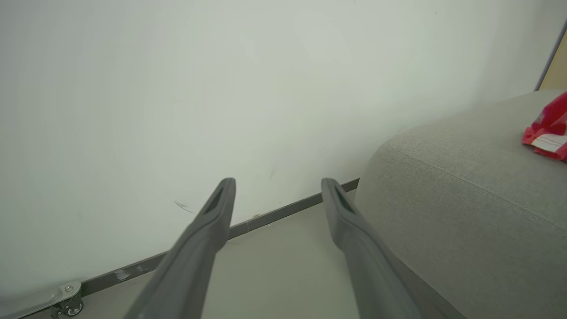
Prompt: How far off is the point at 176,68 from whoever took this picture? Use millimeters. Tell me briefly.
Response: The distance from the camera to the point at 176,68 is 451 millimeters.

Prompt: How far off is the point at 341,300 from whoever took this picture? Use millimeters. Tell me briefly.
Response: The distance from the camera to the point at 341,300 is 540 millimeters.

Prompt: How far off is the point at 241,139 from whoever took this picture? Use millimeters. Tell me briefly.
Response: The distance from the camera to the point at 241,139 is 593 millimeters.

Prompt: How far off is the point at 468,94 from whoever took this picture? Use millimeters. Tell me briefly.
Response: The distance from the camera to the point at 468,94 is 1008 millimeters.

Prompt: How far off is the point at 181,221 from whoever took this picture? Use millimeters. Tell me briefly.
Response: The distance from the camera to the point at 181,221 is 618 millimeters.

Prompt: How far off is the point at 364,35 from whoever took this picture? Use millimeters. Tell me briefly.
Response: The distance from the camera to the point at 364,35 is 613 millimeters.

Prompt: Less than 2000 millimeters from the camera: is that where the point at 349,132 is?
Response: yes

